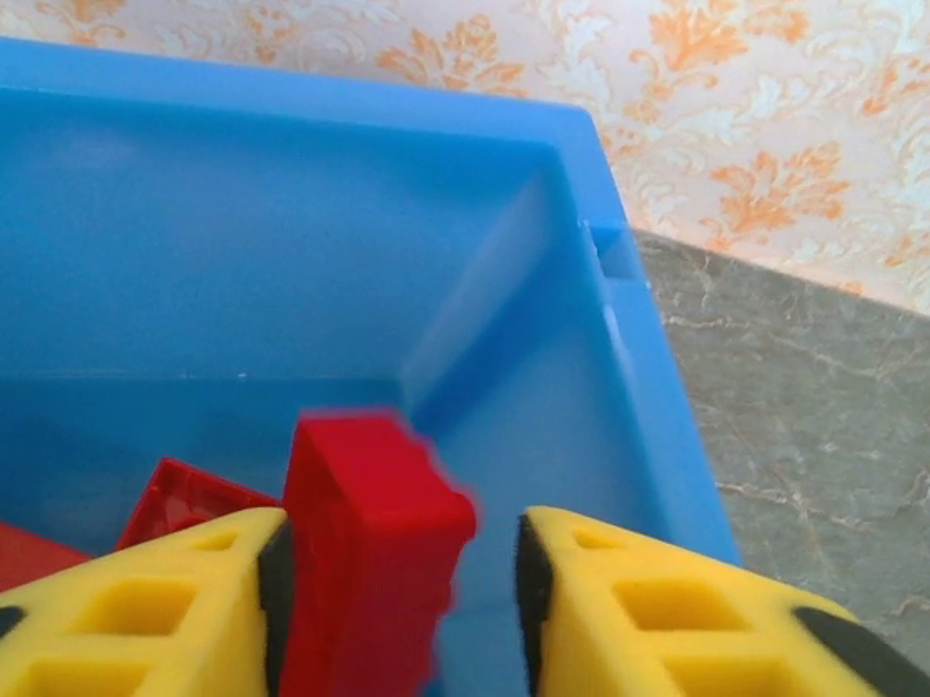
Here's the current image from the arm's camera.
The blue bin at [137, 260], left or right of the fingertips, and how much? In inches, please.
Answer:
About 2.4 in to the left, I think.
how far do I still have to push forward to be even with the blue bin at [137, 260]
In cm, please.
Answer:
The blue bin at [137, 260]: 6.4 cm.
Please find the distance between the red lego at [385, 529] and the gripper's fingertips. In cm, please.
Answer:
0.4 cm from the fingertips.
